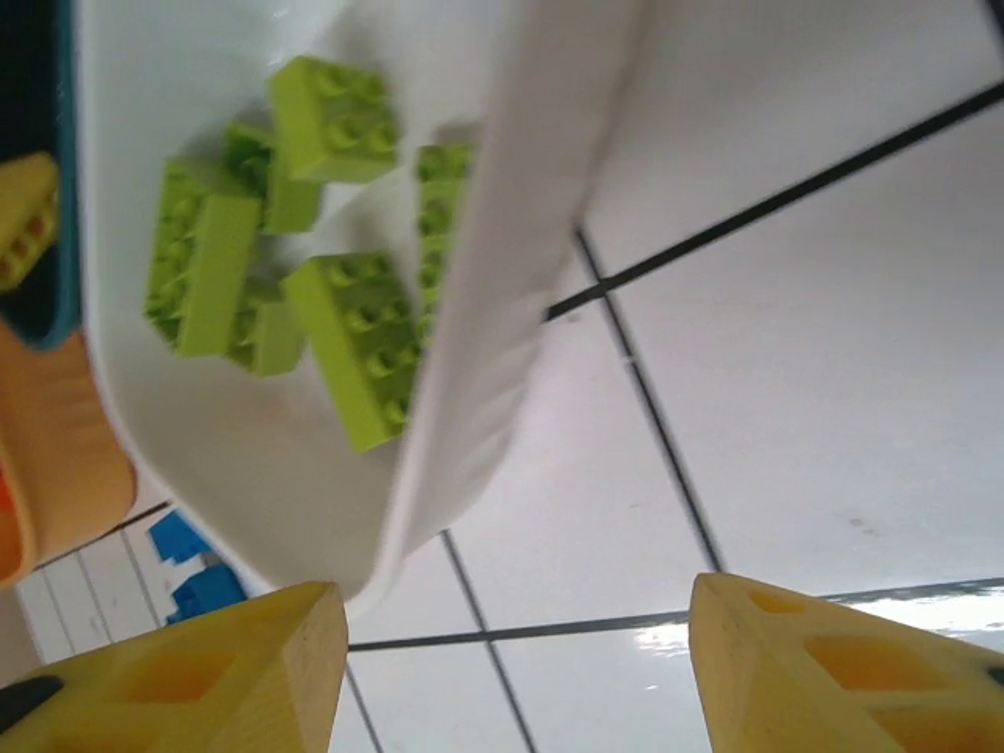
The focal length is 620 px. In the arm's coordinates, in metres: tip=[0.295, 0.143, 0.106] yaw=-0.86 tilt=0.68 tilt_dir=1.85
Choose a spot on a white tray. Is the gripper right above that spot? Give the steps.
White tray: pixel (518, 236)
Spot straight below the gripper: (719, 450)
Gap right in the picture ≈ -0.035 m
Gap up in the picture ≈ 0.057 m
Picture right, in the arm's axes = (cos(yaw), sin(yaw)) = (cos(-0.86), sin(-0.86)) = (0.652, -0.758)
Picture up, in the arm's axes = (-sin(yaw), cos(yaw)) = (0.758, 0.652)
Move = gap right × picture right + gap up × picture up = -0.035 × (0.652, -0.758) + 0.057 × (0.758, 0.652) = (0.020, 0.064) m
New position = tip + move = (0.295, 0.143) + (0.020, 0.064) = (0.315, 0.207) m
Length of the move = √(0.020² + 0.064²) = 0.067 m
Lined up (within 0.02 m)? 0.067 ≥ 0.02, so no
